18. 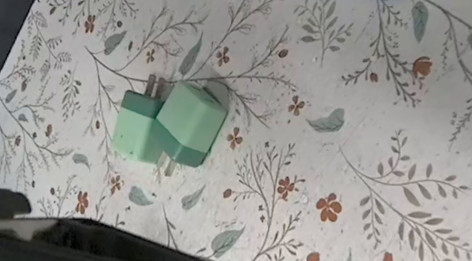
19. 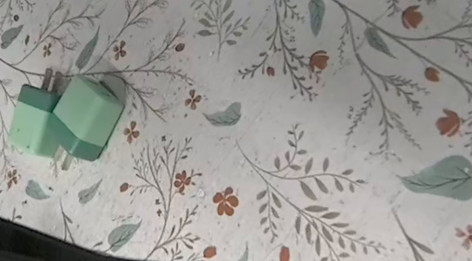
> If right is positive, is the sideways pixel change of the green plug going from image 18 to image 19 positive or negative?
negative
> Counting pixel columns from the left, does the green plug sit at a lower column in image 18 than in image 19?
no
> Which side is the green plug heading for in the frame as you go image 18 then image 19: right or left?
left
